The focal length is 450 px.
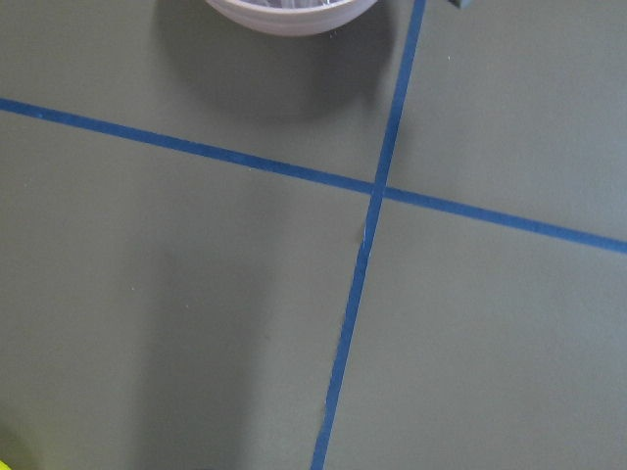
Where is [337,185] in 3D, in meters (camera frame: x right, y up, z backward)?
(0.020, 0.042, -0.392)

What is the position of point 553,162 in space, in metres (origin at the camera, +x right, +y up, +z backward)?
(0.210, 0.063, -0.399)

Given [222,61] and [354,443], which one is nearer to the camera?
[354,443]

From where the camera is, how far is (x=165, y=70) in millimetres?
399

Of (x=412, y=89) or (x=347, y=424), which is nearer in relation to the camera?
(x=347, y=424)

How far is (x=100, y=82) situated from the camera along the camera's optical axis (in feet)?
1.301

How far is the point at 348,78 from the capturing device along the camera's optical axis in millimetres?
402

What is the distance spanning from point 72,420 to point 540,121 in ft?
1.549

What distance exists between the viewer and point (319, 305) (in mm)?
382

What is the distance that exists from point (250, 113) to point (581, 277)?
321mm

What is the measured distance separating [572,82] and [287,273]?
0.308 metres

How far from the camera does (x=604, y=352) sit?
385 millimetres

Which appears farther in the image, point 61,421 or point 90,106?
point 90,106

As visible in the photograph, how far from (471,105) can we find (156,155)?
0.920 ft

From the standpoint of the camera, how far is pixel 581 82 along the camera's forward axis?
0.407 meters

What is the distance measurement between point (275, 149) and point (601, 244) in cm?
29.5

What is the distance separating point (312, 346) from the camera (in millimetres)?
379

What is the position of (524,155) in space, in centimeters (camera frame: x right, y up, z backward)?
(18.5, 6.9, -39.9)

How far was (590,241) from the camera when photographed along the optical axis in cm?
39.4

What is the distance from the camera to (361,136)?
1.303 feet

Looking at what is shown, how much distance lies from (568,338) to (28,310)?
17.90 inches
